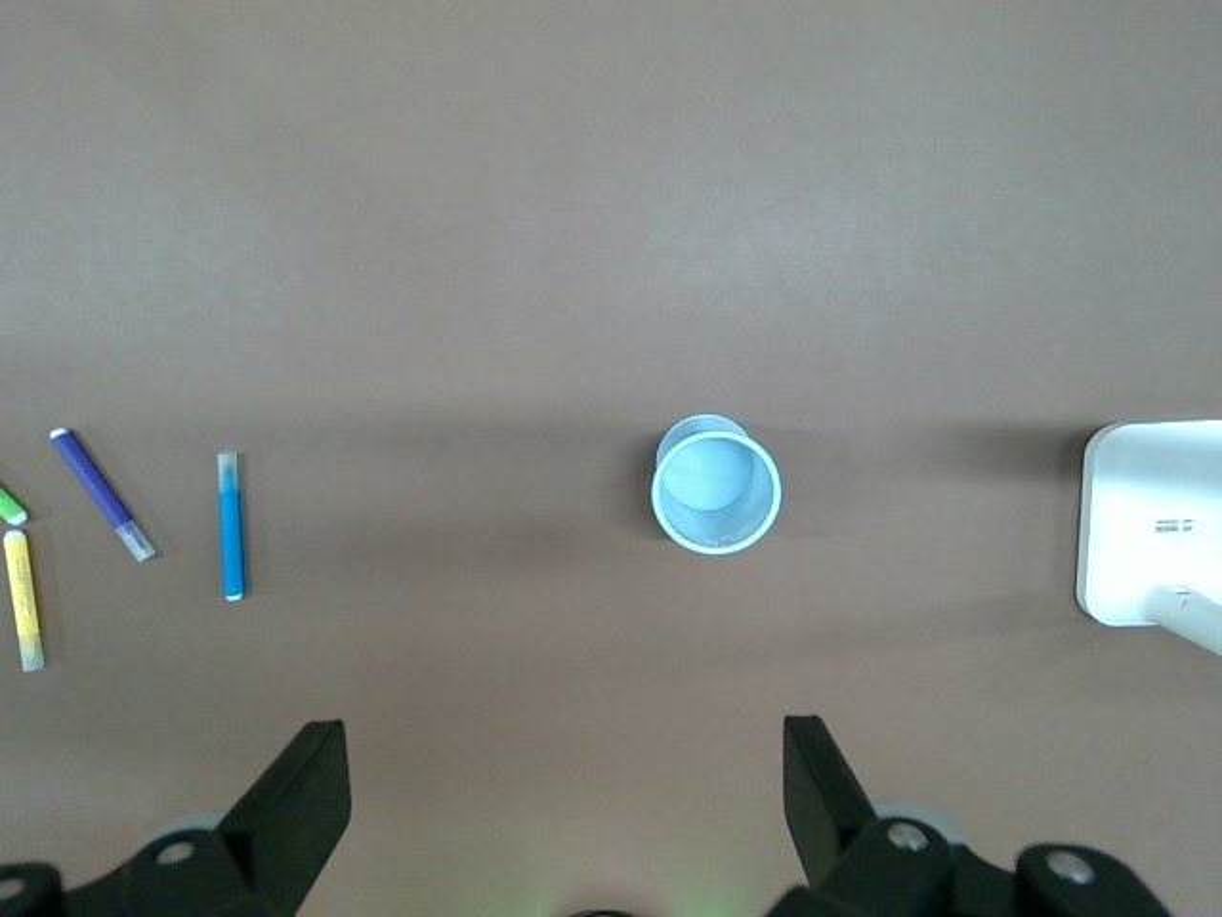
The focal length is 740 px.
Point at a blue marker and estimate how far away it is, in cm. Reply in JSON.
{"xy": [65, 440], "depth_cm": 62.8}
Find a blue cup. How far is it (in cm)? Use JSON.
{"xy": [715, 478], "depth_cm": 60.1}
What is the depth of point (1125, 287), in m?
0.564
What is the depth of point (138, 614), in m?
0.667
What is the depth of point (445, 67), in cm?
56.2
